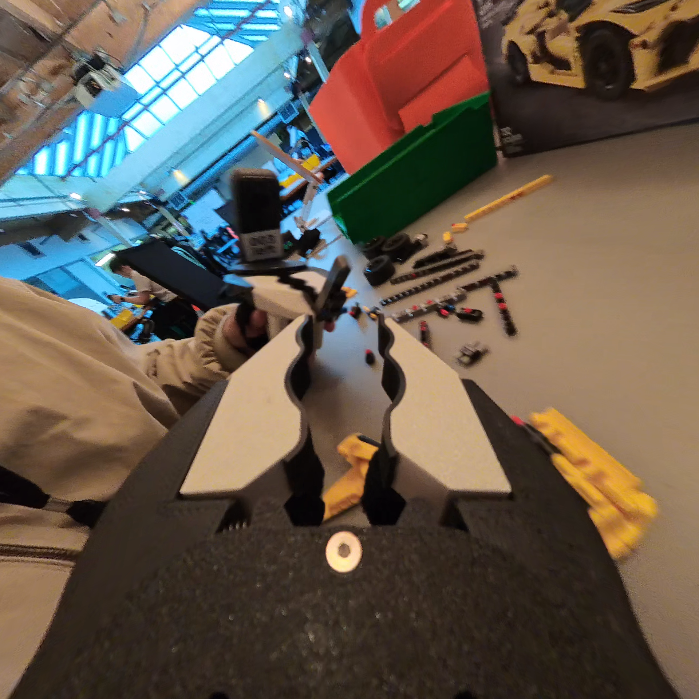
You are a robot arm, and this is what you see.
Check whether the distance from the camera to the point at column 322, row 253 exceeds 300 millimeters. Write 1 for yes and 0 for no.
1

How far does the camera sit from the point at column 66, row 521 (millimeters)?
235

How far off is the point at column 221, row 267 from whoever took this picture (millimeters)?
3624

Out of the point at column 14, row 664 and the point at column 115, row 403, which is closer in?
point at column 14, row 664

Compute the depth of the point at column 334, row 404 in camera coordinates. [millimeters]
283

